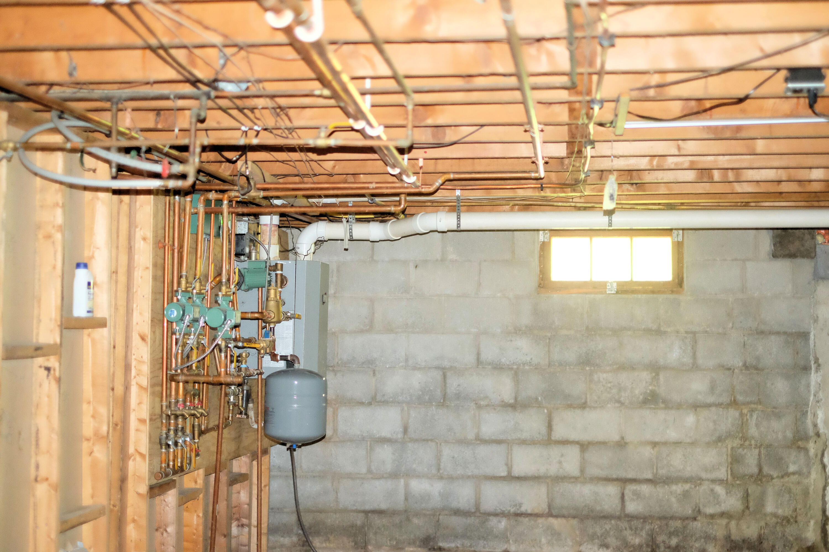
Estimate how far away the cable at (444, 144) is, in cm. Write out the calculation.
Endpoints: (412, 146), (484, 126)
Physical span ≈ 27.8 cm
Span in pixels = √((484 − 412)² + (146 − 126)²) = 75 px
Focal length ≈ 1220 px
Distance = focal length × physical span / span in pixels = 1220 × 27.8 / 75 = 452.2 cm
